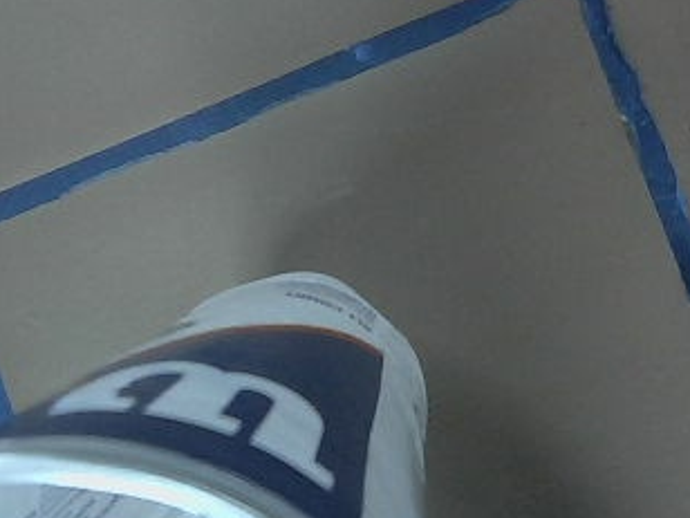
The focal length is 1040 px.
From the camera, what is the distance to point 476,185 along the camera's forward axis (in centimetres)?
35.1

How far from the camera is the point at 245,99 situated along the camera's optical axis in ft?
1.17

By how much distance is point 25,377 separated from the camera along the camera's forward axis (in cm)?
37.1

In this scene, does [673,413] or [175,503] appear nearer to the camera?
[175,503]

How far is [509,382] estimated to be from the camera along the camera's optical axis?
35.3 cm

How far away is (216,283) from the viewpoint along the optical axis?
362mm

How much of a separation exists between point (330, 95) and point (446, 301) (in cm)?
8.1

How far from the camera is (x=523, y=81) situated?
1.141 feet

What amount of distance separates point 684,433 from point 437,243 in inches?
4.07

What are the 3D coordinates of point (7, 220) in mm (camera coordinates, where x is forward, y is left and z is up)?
(368, 120, 14)

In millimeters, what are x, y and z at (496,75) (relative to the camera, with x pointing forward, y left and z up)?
(349, -51, 62)

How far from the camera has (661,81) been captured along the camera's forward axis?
0.34 m

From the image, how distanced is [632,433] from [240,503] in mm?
251

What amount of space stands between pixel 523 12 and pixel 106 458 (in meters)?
0.26

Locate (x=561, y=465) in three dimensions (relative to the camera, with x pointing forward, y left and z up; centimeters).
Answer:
(35.3, -7.3, -7.0)

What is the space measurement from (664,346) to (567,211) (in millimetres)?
55

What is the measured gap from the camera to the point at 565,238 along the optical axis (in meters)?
0.35

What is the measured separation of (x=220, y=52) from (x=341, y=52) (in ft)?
0.14

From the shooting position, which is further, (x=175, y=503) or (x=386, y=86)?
(x=386, y=86)

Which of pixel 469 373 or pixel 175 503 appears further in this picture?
pixel 469 373

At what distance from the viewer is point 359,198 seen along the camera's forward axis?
35.5 centimetres
